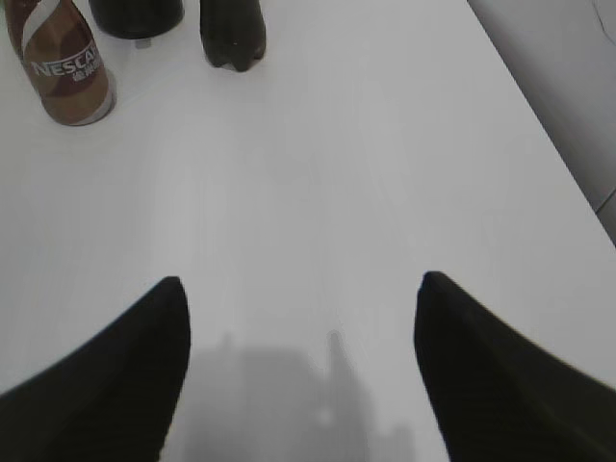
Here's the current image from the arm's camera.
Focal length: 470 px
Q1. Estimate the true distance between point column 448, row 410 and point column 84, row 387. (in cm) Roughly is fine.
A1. 7

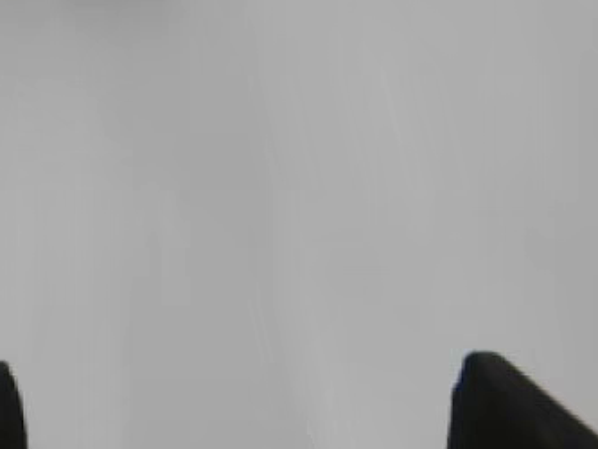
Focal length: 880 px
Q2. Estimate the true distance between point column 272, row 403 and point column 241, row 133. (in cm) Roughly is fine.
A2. 14

